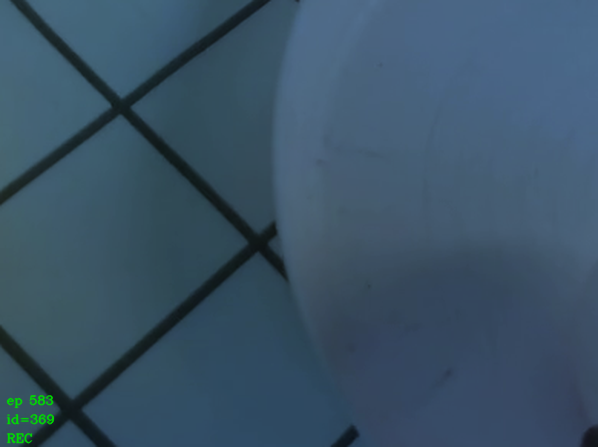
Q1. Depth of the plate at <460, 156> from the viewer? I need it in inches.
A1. 8.0

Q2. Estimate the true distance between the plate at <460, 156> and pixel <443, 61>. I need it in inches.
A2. 0.9

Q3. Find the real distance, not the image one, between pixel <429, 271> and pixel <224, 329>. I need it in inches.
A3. 1.7

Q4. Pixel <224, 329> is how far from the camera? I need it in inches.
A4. 7.4

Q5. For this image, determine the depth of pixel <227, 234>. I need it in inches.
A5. 7.7

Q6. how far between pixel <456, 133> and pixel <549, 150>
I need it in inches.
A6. 0.9

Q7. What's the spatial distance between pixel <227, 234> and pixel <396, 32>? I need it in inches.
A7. 2.4

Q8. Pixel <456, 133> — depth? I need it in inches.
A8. 8.1

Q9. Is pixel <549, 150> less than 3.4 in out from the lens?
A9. No

